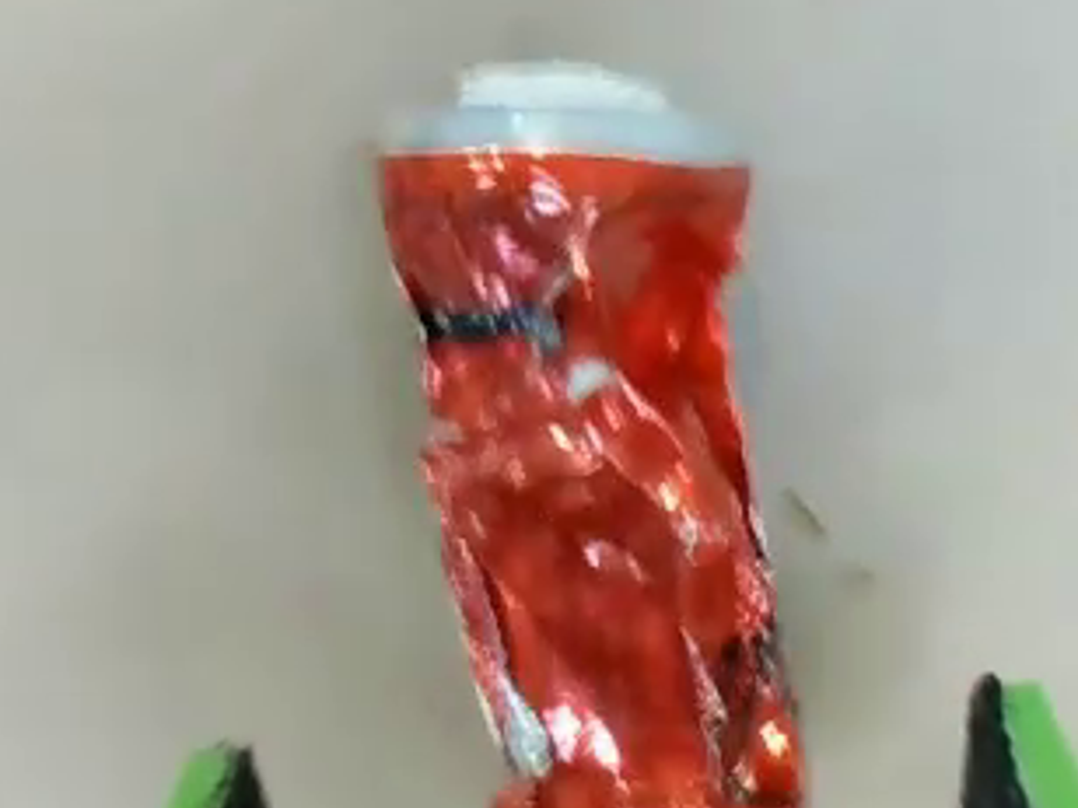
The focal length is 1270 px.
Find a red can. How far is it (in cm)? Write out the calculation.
Location: (589, 543)
Endpoints: (442, 535), (749, 505)
Apparent size = sqrt((749 - 442)^2 + (535 - 505)^2) = 308 px
Physical size ≈ 4.3 cm
Distance = focal length * physical size / apparent size = 1270 * 4.3 / 308 = 17.7 cm
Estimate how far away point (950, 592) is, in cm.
21.2
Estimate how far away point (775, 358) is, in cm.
20.4
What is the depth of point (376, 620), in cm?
21.5
